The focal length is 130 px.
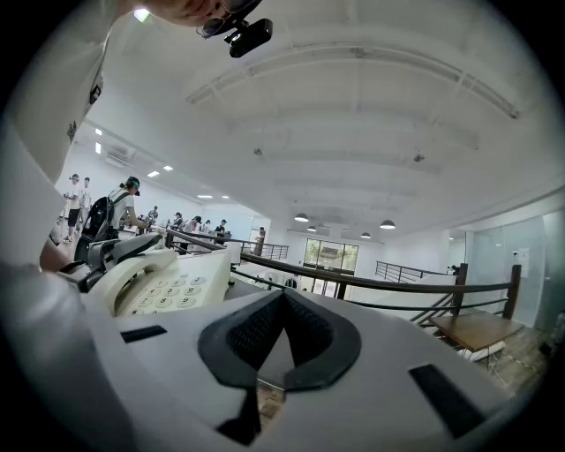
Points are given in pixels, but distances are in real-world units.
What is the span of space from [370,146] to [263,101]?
2.534 meters

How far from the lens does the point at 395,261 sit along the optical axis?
4697 millimetres

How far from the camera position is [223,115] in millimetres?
2334

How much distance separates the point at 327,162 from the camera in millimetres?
3526

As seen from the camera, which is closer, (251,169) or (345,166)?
(345,166)

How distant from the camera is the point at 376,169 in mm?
3215

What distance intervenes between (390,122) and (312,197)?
3.883m

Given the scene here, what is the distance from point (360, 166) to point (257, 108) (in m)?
3.018

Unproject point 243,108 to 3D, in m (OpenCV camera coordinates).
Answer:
(-0.833, -2.402, 2.168)

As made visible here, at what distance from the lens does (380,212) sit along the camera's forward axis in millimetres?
5069

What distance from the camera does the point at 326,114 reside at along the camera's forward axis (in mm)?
2090

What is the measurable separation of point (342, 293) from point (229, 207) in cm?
666.7

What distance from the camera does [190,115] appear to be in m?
2.002

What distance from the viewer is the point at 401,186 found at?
3.451 m

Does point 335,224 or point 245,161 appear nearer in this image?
point 245,161

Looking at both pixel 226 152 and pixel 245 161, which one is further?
pixel 245 161

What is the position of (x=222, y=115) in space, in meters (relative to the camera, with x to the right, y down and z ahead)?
(-1.359, -2.451, 2.335)
